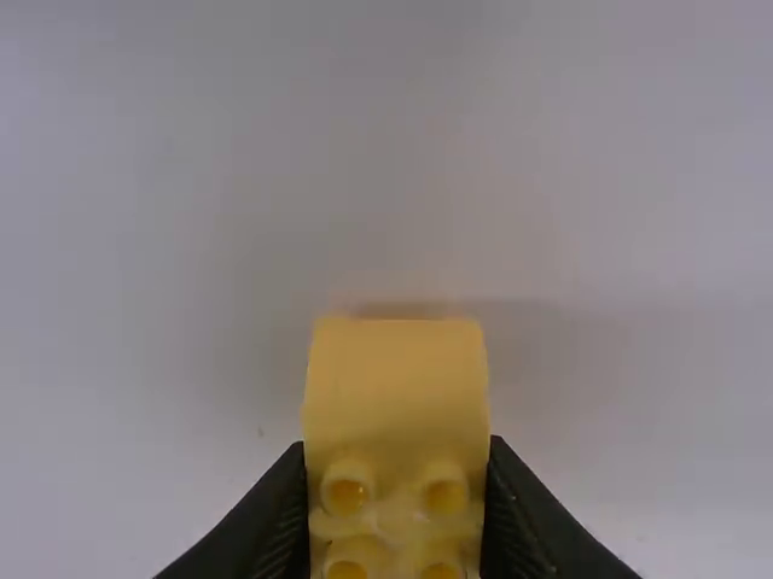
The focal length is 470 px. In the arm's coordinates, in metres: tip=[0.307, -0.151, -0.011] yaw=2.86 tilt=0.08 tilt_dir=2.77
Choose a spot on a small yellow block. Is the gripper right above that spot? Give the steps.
Small yellow block: at (396, 381)
Spot straight below the gripper: (399, 464)
Gap right in the image ≈ -0.001 m
Gap up in the image ≈ 0.022 m
Image right, in the arm's axes = (cos(yaw), sin(yaw)) = (cos(2.86), sin(2.86)) = (-0.961, 0.278)
Image up, in the arm's axes = (-sin(yaw), cos(yaw)) = (-0.278, -0.961)
Move = gap right × image right + gap up × image up = -0.001 × (-0.961, 0.278) + 0.022 × (-0.278, -0.961) = (-0.005, -0.021) m
Goal = tip + move = (0.307, -0.151) + (-0.005, -0.021) = (0.302, -0.172) m
Distance to move = √((-0.005)² + (-0.021)²) = 0.022 m
Lined up (within 0.02 m)? 0.022 ≥ 0.02, so no
